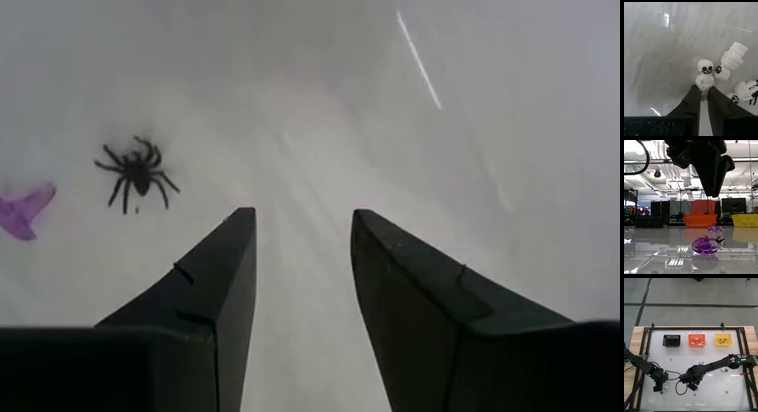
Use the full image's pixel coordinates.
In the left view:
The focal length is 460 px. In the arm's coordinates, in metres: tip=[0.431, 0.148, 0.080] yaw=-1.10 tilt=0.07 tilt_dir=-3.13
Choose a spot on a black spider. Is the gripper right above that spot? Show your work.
Black spider: at (136, 171)
Spot straight below the gripper: (305, 126)
Gap right in the picture ≈ -0.067 m
Gap up in the picture ≈ -0.019 m
Picture right, in the arm's axes = (cos(yaw), sin(yaw)) = (cos(-1.10), sin(-1.10)) = (0.454, -0.891)
Picture up, in the arm's axes = (-sin(yaw), cos(yaw)) = (0.891, 0.454)
Move = gap right × picture right + gap up × picture up = -0.067 × (0.454, -0.891) + (-0.019) × (0.891, 0.454) = (-0.047, 0.051) m
Target = tip + move = (0.431, 0.148) + (-0.047, 0.051) = (0.384, 0.199) m
Length of the move = √((-0.047)² + 0.051²) = 0.069 m
Lined up (within 0.02 m)? 0.069 ≥ 0.02, so no
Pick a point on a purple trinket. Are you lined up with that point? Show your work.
Purple trinket: at (18, 212)
Spot straight below the gripper: (305, 126)
Gap right in the picture ≈ -0.116 m
Gap up in the picture ≈ -0.036 m
Picture right, in the arm's axes = (cos(yaw), sin(yaw)) = (cos(-1.10), sin(-1.10)) = (0.454, -0.891)
Picture up, in the arm's axes = (-sin(yaw), cos(yaw)) = (0.891, 0.454)
Move = gap right × picture right + gap up × picture up = -0.116 × (0.454, -0.891) + (-0.036) × (0.891, 0.454) = (-0.085, 0.087) m
Target = tip + move = (0.431, 0.148) + (-0.085, 0.087) = (0.346, 0.235) m
Length of the move = √((-0.085)² + 0.087²) = 0.122 m
Lined up (within 0.02 m)? 0.122 ≥ 0.02, so no
